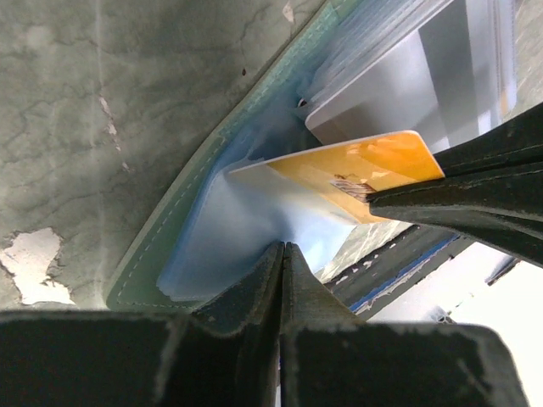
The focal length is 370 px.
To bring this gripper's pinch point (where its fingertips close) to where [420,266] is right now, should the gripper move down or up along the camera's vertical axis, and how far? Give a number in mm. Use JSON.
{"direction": "down", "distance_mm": 35}

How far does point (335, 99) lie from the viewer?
3.94 inches

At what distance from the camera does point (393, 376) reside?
30 mm

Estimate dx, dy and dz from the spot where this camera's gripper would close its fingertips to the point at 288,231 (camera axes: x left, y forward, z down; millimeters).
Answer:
(-1, -10, -8)

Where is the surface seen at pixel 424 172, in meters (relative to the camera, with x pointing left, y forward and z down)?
(-0.043, 0.100, -0.009)

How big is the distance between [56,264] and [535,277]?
117.1 centimetres

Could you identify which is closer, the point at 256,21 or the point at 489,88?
the point at 256,21

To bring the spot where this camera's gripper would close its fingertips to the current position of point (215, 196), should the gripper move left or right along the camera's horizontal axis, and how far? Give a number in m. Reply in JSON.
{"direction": "left", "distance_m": 0.022}

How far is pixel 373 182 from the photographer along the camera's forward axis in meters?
0.113

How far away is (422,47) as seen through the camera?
0.099 metres

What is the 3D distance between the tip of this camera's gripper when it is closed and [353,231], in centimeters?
5.7

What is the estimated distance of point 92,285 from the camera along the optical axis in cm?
11.4

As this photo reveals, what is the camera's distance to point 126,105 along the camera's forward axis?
83mm

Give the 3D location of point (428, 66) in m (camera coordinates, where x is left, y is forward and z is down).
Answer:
(-0.047, 0.105, -0.041)

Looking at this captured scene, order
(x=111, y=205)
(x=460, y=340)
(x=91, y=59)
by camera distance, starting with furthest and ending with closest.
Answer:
(x=111, y=205) → (x=91, y=59) → (x=460, y=340)

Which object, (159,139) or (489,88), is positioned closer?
(159,139)

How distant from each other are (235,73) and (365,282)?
206 mm

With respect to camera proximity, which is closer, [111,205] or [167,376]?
[167,376]

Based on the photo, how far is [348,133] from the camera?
11.1cm

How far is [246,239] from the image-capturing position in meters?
0.128

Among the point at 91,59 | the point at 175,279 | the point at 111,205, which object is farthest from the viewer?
the point at 175,279

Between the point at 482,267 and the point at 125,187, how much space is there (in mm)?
604

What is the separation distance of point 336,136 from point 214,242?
0.169 feet

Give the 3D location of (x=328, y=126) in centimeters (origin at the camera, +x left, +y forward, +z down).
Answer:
(-1.7, 10.7, -2.3)

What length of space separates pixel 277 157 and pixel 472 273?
21.30 inches

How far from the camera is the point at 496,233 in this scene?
0.113 metres

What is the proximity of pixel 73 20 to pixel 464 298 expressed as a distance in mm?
809
